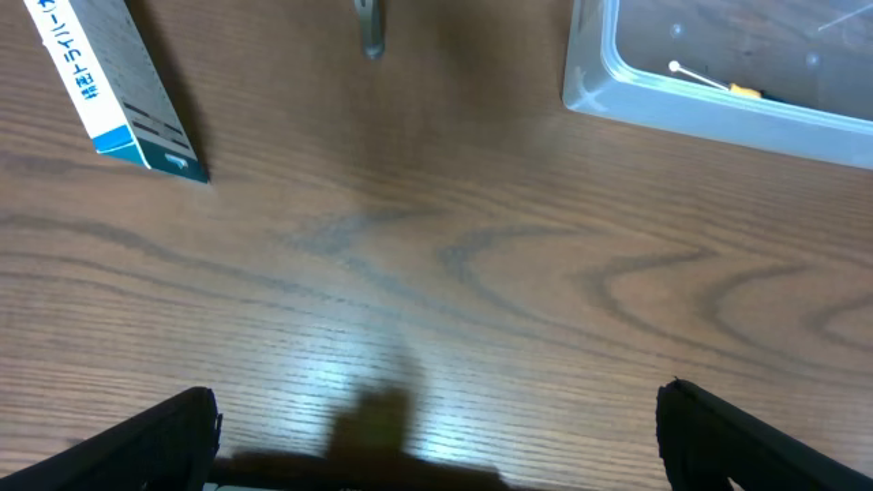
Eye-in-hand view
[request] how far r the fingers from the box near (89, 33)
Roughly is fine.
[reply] ~28 centimeters
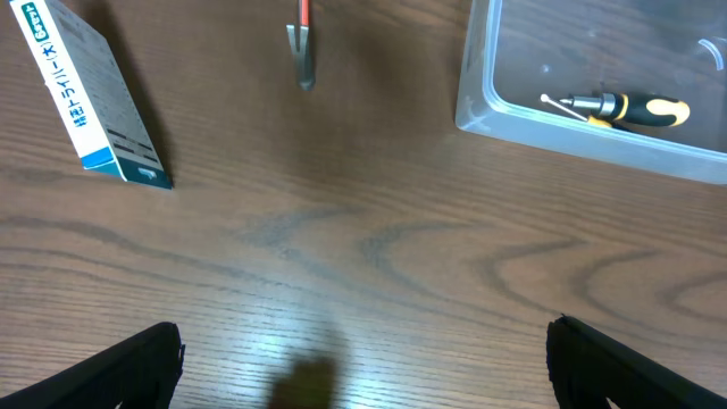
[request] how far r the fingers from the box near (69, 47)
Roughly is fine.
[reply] ~30 centimeters
